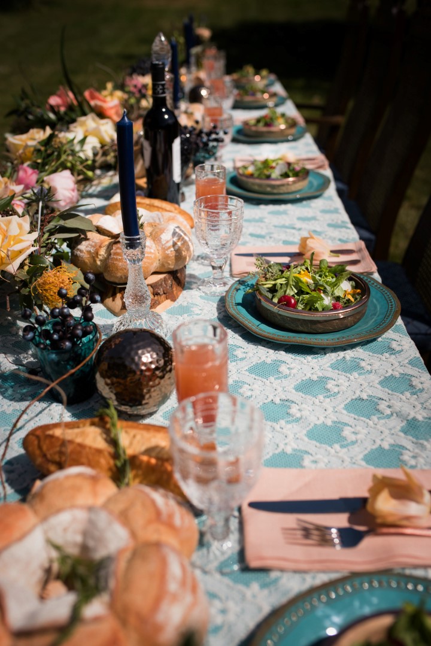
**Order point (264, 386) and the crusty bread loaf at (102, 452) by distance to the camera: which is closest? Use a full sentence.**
Of point (264, 386) and the crusty bread loaf at (102, 452), the shallower in depth is the crusty bread loaf at (102, 452).

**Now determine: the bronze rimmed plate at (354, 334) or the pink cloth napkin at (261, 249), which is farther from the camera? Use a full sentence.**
Of the pair the bronze rimmed plate at (354, 334) and the pink cloth napkin at (261, 249), the one farther out is the pink cloth napkin.

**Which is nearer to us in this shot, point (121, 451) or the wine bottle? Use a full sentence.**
Weighing point (121, 451) against the wine bottle for camera distance, the nearer is point (121, 451).

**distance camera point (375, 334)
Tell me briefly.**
Point (375, 334) appears at a camera distance of 4.3 feet.

